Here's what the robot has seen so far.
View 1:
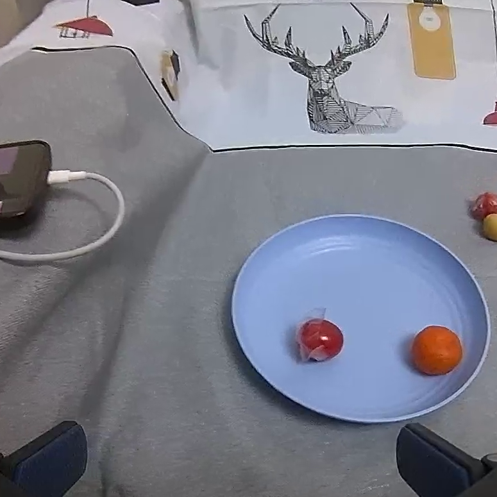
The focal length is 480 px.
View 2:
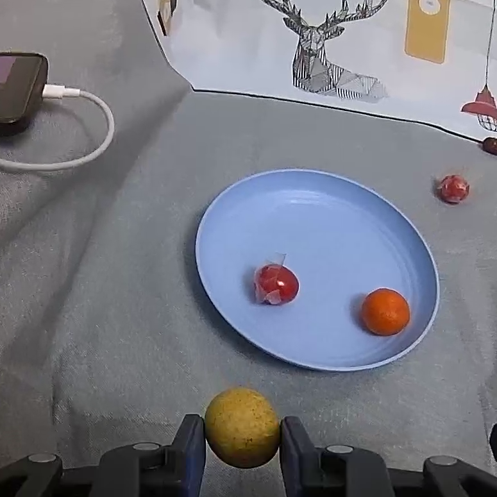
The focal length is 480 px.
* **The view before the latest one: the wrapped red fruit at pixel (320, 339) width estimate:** 34 millimetres
